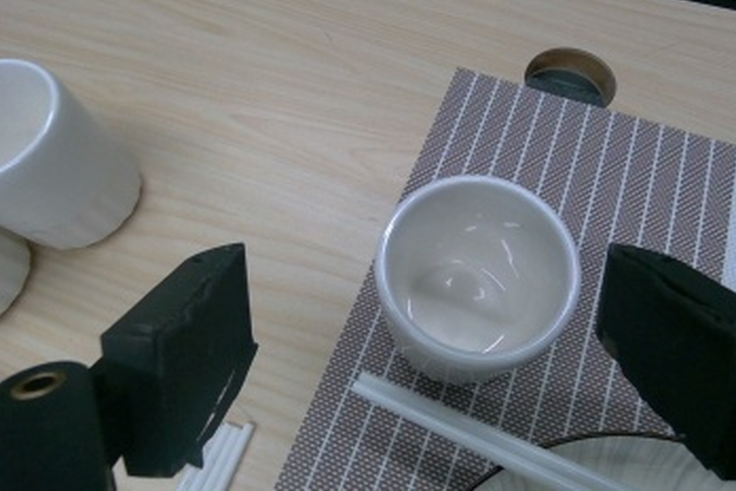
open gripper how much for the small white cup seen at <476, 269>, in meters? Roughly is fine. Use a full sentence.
The real-world width of the small white cup seen at <476, 269> is close to 0.06 meters.
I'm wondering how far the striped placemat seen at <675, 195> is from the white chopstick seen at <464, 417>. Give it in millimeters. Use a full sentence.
The Euclidean distance from the white chopstick seen at <464, 417> to the striped placemat seen at <675, 195> measures 158 millimeters.
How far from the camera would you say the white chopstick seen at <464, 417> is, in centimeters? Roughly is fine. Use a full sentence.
The white chopstick seen at <464, 417> lies at roughly 16 centimeters from the camera.
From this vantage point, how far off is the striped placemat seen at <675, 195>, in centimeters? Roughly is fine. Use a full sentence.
Measured from the camera, the striped placemat seen at <675, 195> is 22 centimeters away.
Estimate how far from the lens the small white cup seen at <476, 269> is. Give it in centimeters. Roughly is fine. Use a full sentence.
From where the picture was taken, the small white cup seen at <476, 269> is about 21 centimeters away.
